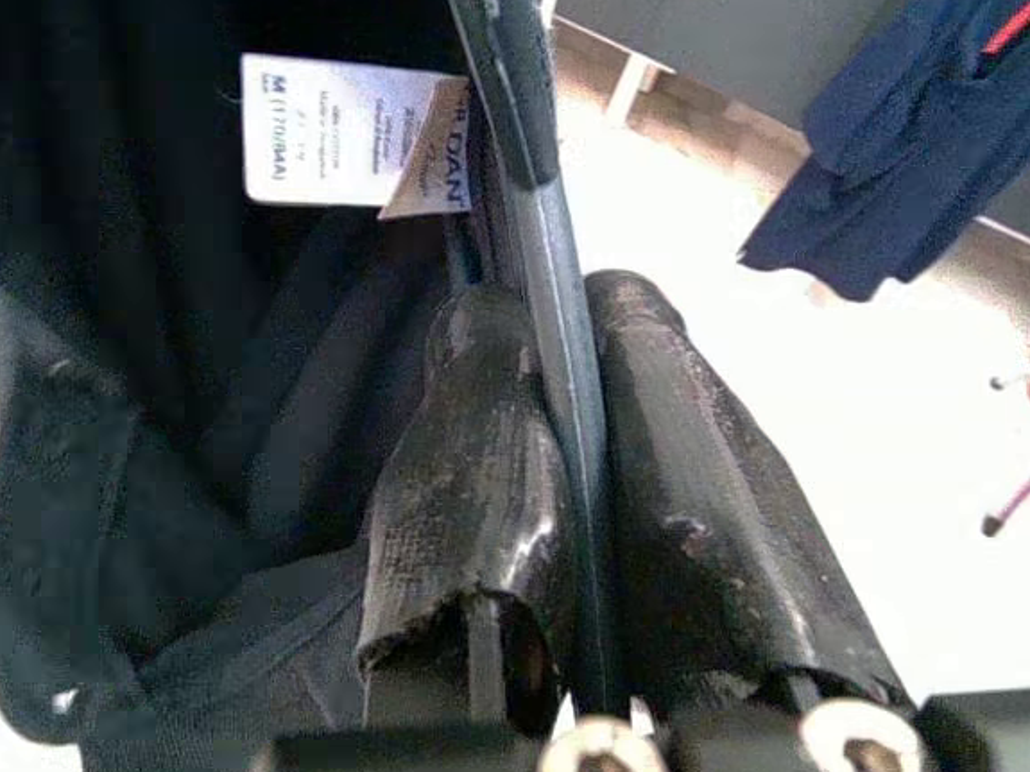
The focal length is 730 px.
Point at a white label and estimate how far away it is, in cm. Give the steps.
Pixel: (348, 138)
Opposite edges: (241, 129), (463, 149)
Size in the image = √((463 − 241)² + (149 − 129)²) = 223 px
True size ≈ 3.4 cm
Depth = focal length × true size / size in the image = 730 × 3.4 / 223 = 11.1 cm
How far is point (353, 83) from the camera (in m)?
0.10
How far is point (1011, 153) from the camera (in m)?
0.92
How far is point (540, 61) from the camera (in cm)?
6.3
